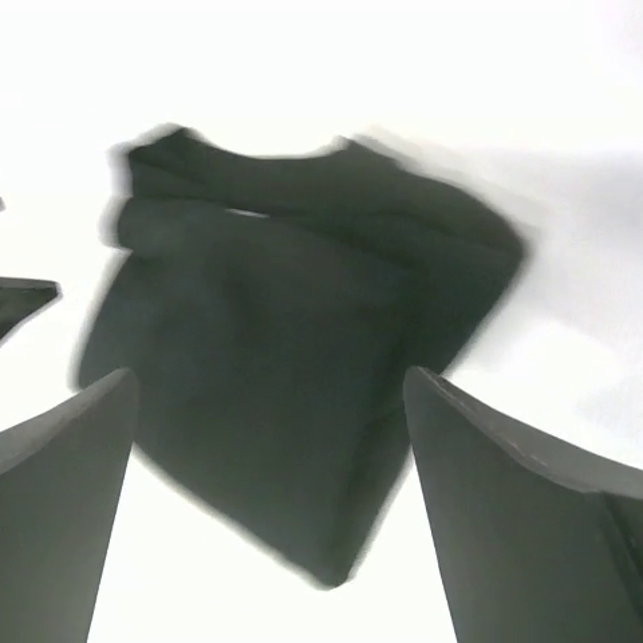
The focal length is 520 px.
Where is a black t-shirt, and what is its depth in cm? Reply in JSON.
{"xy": [272, 328], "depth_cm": 30.5}
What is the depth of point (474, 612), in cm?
9.9
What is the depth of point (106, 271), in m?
0.427
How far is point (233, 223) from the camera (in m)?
0.325
